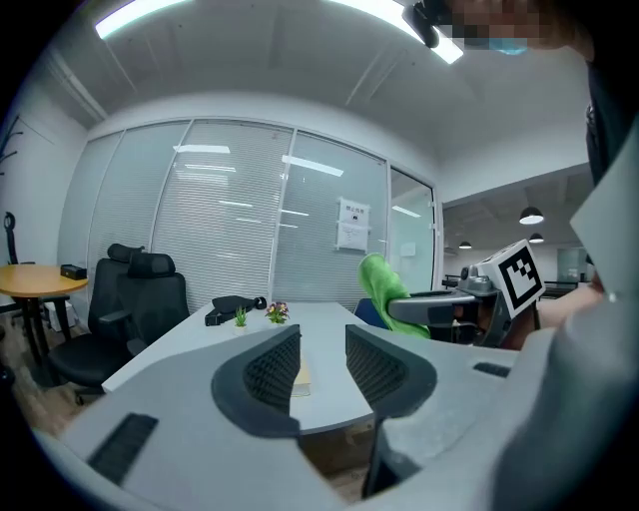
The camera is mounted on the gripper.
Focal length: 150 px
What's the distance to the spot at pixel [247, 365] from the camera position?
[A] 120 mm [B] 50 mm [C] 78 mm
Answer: B
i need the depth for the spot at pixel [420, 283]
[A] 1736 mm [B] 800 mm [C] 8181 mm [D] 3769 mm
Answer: A
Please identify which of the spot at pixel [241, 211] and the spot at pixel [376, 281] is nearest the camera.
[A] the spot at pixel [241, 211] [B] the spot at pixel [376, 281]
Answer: B
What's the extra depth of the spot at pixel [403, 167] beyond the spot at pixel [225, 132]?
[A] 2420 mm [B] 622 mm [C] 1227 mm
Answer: B
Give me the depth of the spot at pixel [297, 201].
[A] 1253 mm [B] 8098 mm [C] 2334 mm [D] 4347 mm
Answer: A
